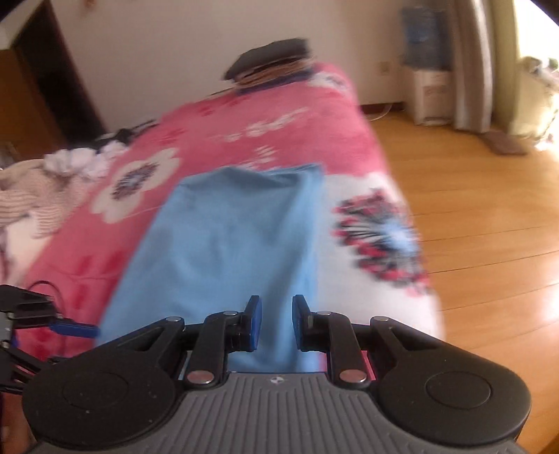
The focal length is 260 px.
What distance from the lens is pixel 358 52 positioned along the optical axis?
50.35 inches

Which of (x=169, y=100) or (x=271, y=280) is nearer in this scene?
(x=271, y=280)

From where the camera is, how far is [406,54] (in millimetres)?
1134

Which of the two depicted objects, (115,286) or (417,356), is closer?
(417,356)

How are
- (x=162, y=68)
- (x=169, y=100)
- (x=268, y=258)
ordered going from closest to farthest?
1. (x=268, y=258)
2. (x=162, y=68)
3. (x=169, y=100)

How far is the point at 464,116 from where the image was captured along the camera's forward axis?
3.690ft

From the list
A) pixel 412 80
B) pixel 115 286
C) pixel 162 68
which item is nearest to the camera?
pixel 115 286

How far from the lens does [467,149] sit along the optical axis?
1074mm

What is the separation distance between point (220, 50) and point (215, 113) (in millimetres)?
1122

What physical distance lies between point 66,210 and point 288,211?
62.9 centimetres

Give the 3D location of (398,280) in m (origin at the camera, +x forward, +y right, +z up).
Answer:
(0.214, 0.108, -0.036)

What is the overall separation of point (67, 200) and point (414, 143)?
5.016 ft

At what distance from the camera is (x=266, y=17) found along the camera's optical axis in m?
1.172

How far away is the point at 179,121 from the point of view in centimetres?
75.4

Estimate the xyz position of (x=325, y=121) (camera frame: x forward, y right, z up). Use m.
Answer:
(0.437, 0.086, 0.216)

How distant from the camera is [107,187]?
55.5 cm

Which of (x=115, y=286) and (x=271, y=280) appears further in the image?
(x=115, y=286)

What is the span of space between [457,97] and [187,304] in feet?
5.375

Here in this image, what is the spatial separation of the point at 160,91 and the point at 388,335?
2107 millimetres

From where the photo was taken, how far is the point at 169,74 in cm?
148.9

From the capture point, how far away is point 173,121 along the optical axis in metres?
0.783

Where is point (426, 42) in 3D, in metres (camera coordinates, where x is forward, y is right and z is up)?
(0.960, 0.825, 1.096)

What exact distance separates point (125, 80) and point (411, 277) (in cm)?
223.1
